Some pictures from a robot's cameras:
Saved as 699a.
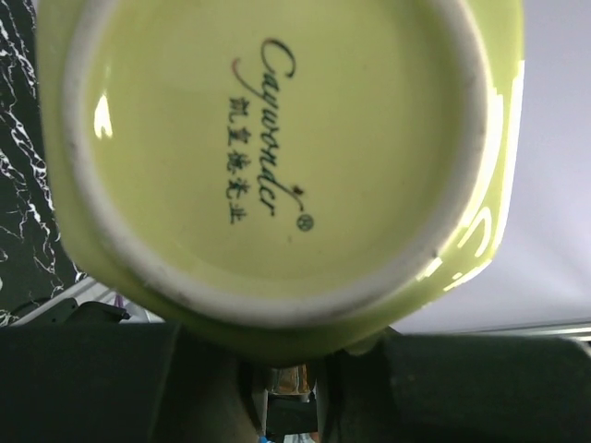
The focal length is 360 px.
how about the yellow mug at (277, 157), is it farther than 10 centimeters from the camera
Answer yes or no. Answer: No
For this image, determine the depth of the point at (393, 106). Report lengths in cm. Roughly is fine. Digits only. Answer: 6
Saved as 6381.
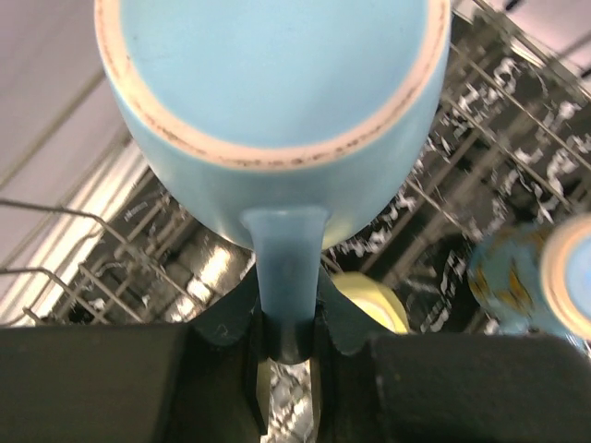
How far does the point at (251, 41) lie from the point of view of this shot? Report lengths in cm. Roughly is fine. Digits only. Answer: 7
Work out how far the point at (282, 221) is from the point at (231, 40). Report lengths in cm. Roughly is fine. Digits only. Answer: 4
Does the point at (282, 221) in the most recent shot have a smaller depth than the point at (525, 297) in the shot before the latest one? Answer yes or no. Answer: Yes
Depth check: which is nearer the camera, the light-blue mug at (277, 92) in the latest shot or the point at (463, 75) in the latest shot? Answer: light-blue mug at (277, 92) in the latest shot
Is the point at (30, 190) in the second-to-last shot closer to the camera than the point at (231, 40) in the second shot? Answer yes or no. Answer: No
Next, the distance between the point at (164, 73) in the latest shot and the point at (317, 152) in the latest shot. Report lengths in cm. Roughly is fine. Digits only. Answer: 3
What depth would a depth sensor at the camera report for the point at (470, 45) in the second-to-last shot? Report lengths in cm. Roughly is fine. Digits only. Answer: 6
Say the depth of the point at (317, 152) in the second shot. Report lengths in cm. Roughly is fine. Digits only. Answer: 7
